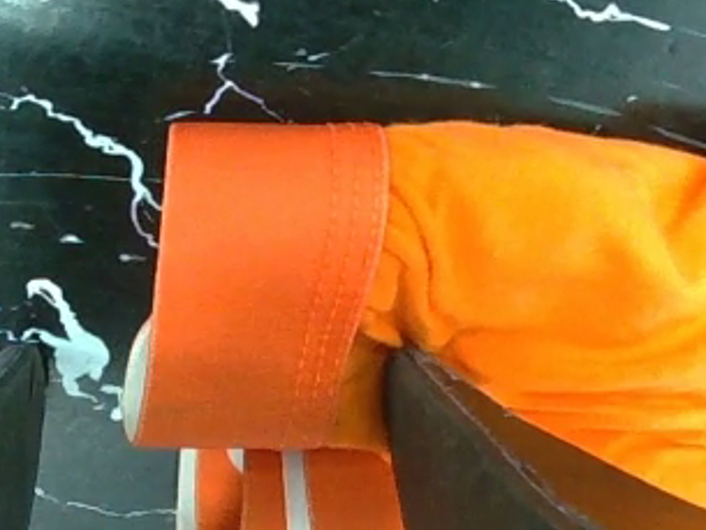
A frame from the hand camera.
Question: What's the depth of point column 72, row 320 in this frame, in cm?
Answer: 15

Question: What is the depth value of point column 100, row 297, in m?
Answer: 0.14

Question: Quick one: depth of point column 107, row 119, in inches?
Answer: 5

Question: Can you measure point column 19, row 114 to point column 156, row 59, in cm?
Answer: 2

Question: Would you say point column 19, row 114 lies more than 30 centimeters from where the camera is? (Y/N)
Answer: N

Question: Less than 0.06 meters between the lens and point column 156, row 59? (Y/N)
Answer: N

